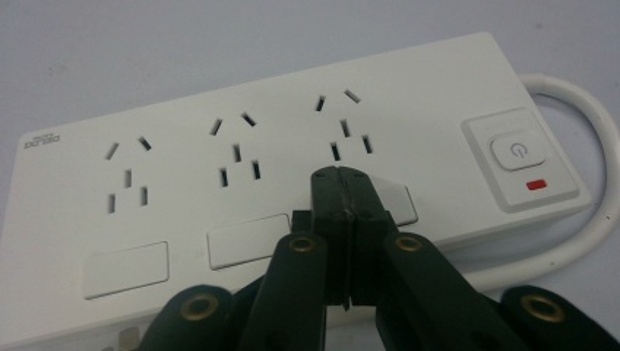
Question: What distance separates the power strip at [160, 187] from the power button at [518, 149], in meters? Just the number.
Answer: 0.135

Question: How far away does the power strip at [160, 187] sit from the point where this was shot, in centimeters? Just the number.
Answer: 12.2

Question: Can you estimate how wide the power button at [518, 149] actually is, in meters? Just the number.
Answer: 0.018

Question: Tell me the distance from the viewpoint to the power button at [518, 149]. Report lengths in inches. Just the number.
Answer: 4.5

